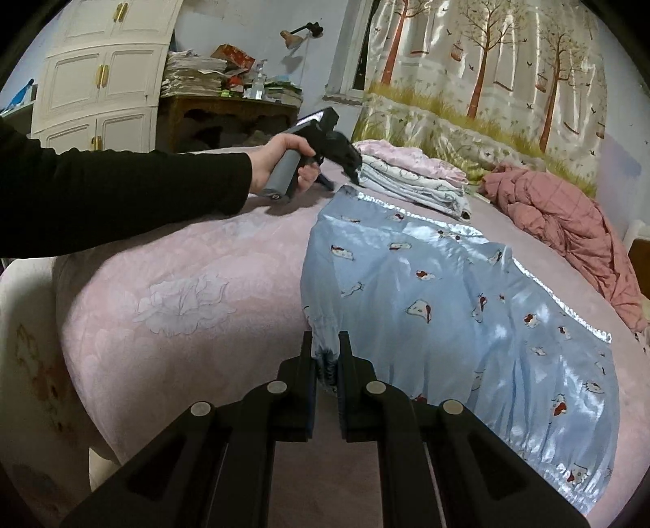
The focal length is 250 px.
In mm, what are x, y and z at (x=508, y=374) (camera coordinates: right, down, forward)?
(140, 76, 141)

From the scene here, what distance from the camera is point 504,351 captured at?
0.164 m

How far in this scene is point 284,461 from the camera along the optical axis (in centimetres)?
9.3

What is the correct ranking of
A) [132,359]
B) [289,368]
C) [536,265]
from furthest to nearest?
[536,265]
[132,359]
[289,368]

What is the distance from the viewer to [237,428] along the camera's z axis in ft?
0.188

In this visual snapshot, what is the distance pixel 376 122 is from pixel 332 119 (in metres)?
0.988

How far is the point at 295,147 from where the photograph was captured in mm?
313

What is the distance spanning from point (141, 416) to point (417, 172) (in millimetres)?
611

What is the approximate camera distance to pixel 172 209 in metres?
0.222

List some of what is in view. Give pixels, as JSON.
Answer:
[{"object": "crumpled rose blanket", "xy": [569, 219]}]

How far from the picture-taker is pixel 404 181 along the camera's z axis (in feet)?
1.728

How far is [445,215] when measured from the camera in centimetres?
53.5

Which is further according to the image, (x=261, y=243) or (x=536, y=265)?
(x=536, y=265)

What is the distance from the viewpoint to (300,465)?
9.3cm

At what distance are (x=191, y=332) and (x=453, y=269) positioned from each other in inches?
11.34

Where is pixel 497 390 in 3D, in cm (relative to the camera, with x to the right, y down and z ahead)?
(12.3, 8.3, 13.1)

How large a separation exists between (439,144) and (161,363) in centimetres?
143.1

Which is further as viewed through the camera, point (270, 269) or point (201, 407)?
point (270, 269)
